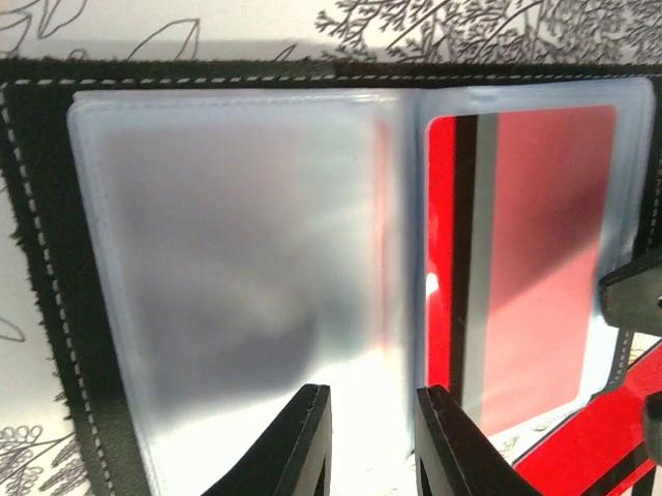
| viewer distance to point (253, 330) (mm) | 96 |
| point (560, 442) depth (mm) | 149 |
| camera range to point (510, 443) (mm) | 143 |
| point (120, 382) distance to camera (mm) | 94 |
